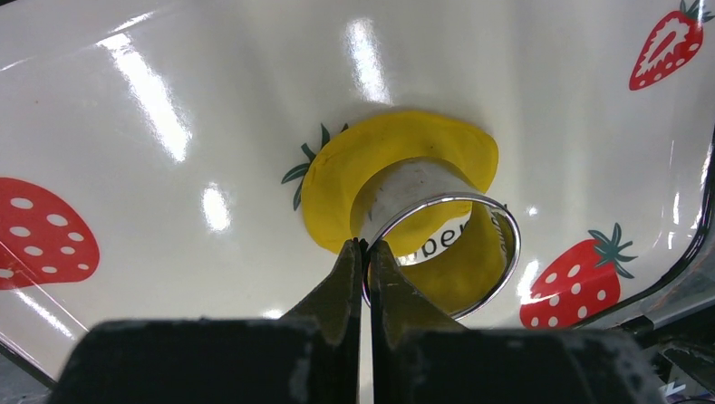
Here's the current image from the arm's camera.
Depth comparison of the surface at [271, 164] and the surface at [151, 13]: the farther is the surface at [271, 164].
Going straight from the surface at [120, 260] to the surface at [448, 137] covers 15.0 cm.
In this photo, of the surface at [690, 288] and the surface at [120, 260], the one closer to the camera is the surface at [120, 260].
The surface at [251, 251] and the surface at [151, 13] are 10.2 cm apart.
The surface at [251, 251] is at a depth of 18.3 cm.
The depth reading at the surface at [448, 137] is 17.0 cm.
